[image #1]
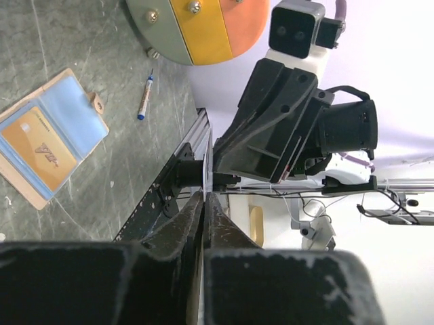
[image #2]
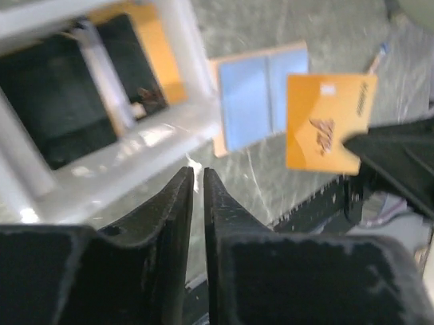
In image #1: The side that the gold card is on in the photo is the left.
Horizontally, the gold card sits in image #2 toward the right.
